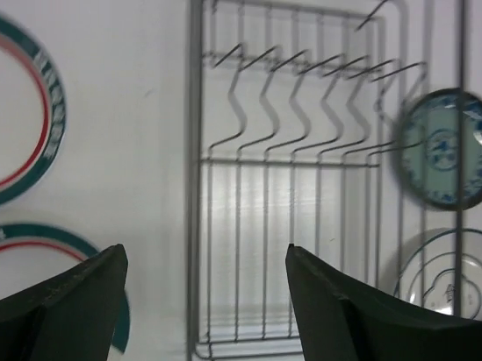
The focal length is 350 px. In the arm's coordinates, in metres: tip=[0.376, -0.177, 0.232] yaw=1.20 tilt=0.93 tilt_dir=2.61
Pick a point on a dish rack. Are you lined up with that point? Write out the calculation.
Dish rack: pixel (299, 89)
Where the gripper would land, going straight down: (171, 237)
Gap right in the picture: about 0.145 m
Gap up in the picture: about 0.165 m
Picture right, in the arm's axes = (cos(yaw), sin(yaw)) = (cos(1.20), sin(1.20)) = (0.362, 0.932)
Picture up, in the arm's axes = (-sin(yaw), cos(yaw)) = (-0.932, 0.362)
Move = gap right * picture right + gap up * picture up = 0.145 * (0.362, 0.932) + 0.165 * (-0.932, 0.362) = (-0.101, 0.195) m
New position = tip + move = (0.376, -0.177) + (-0.101, 0.195) = (0.275, 0.018) m
Length of the move = sqrt((-0.101)^2 + 0.195^2) = 0.220 m
Lined up (within 0.02 m)? 0.220 >= 0.02, so no
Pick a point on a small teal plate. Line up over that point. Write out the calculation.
Small teal plate: pixel (430, 120)
Where the gripper would land, going straight down: (171, 237)
Gap right in the picture: about 0.320 m
Gap up in the picture: about 0.138 m
Picture right, in the arm's axes = (cos(yaw), sin(yaw)) = (cos(1.20), sin(1.20)) = (0.362, 0.932)
Picture up, in the arm's axes = (-sin(yaw), cos(yaw)) = (-0.932, 0.362)
Move = gap right * picture right + gap up * picture up = 0.320 * (0.362, 0.932) + 0.138 * (-0.932, 0.362) = (-0.013, 0.348) m
New position = tip + move = (0.376, -0.177) + (-0.013, 0.348) = (0.363, 0.171) m
Length of the move = sqrt((-0.013)^2 + 0.348^2) = 0.348 m
Lined up before moving (within 0.02 m)? 0.348 >= 0.02, so no
